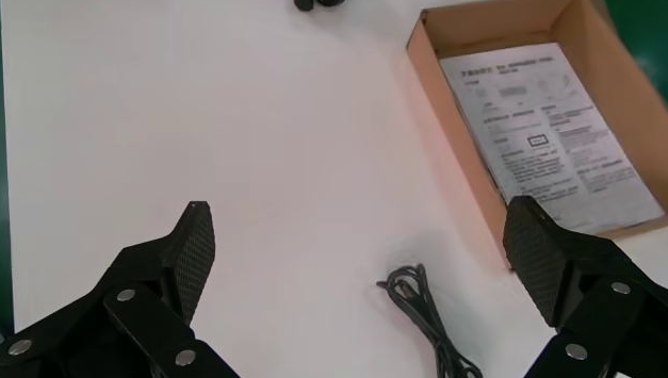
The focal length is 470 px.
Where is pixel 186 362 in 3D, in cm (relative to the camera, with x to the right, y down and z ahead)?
(-2.5, 3.0, 7.9)

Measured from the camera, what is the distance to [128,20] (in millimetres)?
433

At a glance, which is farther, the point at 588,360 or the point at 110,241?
the point at 110,241

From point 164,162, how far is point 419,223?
0.713 ft

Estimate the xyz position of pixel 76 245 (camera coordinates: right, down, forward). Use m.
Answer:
(-0.189, 0.041, 0.337)

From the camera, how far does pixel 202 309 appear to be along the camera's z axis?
0.335 meters

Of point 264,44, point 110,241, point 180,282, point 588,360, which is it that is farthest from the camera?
point 264,44

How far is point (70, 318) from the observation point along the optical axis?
94 millimetres

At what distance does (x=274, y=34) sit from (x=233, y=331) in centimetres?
28.4

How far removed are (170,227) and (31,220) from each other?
0.100 meters

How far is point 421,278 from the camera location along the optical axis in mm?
358

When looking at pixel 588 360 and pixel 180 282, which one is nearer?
pixel 588 360

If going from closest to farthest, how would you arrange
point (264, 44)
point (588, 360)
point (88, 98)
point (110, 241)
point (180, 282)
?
point (588, 360), point (180, 282), point (110, 241), point (88, 98), point (264, 44)

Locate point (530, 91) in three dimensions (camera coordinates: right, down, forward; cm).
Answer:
(20.0, -10.0, 47.4)

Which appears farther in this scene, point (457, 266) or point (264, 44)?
point (264, 44)

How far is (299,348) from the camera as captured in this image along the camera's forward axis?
33.6 cm

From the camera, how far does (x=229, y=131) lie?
0.401m

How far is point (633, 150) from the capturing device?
0.450 m

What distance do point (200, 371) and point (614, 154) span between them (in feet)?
1.586

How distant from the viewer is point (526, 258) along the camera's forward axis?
138mm

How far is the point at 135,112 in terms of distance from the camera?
1.287 ft

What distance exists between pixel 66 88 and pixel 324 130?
0.223 m

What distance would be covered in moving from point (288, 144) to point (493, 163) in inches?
7.51
